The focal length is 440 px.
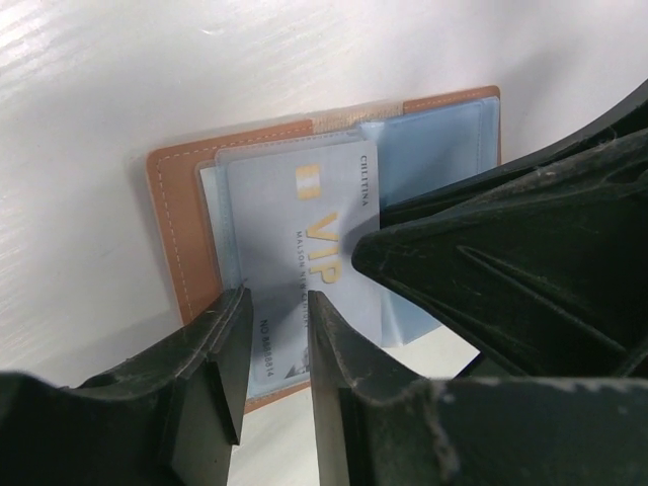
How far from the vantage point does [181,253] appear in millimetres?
138

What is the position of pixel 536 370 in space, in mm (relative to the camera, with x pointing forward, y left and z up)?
(131, -61, -37)

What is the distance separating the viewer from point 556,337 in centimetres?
13.1

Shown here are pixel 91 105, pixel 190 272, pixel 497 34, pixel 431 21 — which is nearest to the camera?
pixel 91 105

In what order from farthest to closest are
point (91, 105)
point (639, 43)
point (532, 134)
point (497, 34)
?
point (639, 43)
point (532, 134)
point (497, 34)
point (91, 105)

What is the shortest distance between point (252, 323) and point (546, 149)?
0.117m

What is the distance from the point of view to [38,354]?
0.401ft

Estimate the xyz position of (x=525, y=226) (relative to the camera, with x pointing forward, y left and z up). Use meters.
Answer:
(0.128, -0.057, 0.005)

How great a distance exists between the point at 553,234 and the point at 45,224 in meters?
0.141

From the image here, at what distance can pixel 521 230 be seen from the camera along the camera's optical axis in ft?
0.424

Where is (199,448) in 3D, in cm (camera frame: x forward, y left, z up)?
(7.7, 2.2, -3.7)

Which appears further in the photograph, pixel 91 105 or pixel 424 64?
pixel 424 64

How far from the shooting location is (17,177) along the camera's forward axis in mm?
110

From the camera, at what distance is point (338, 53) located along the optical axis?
0.515 ft

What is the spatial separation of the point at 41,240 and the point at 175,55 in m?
0.066

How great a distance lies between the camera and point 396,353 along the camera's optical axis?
209mm

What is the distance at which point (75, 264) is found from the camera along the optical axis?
0.402 ft

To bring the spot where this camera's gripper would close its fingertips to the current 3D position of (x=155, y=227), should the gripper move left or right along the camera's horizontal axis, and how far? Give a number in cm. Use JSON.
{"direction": "left", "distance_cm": 3.7}

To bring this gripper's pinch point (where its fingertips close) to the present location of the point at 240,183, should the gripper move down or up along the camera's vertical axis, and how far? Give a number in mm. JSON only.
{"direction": "up", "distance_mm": 38}

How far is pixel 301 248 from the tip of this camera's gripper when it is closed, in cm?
2.0

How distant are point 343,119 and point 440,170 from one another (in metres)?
0.051

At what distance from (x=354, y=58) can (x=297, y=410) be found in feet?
0.465

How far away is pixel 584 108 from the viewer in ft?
0.828

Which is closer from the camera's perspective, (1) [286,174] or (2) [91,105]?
(2) [91,105]

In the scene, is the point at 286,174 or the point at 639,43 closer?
the point at 286,174

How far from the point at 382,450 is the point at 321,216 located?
0.120 meters

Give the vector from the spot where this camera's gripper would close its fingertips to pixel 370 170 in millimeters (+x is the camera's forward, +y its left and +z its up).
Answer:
(16, -33, 45)
